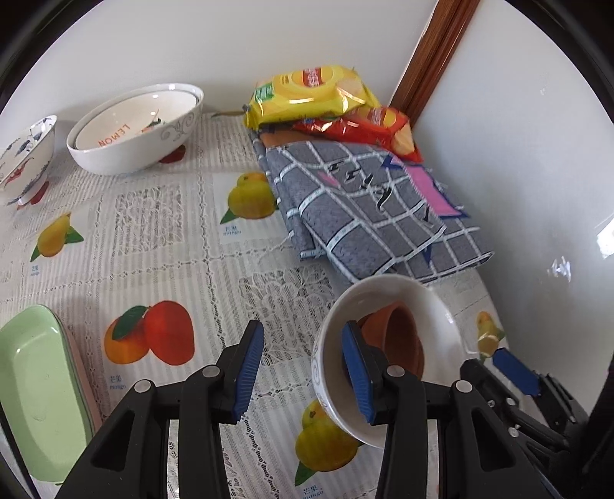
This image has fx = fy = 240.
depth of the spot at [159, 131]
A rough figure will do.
18 centimetres
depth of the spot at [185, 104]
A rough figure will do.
24 centimetres
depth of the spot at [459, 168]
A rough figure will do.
38 centimetres
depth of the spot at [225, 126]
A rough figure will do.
31 centimetres
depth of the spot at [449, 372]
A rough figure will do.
14 centimetres
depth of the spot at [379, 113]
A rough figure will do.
31 centimetres
